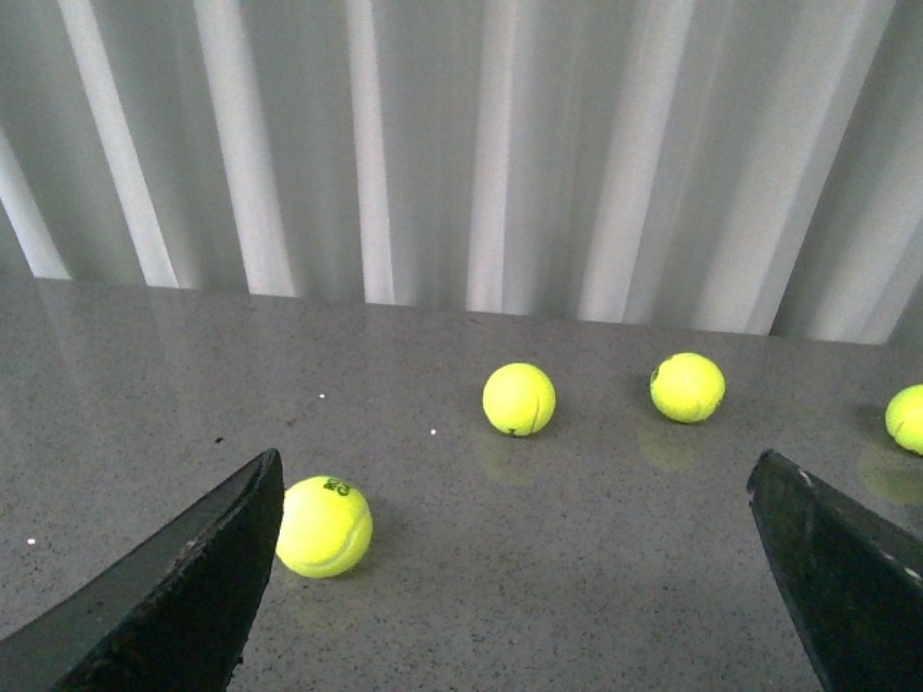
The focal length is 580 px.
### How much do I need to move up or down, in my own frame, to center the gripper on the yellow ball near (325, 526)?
Moving 0.206 meters down aligns it.

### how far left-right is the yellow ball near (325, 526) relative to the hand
That's 0.094 meters left.

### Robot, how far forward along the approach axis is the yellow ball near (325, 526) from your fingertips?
0.182 meters more.

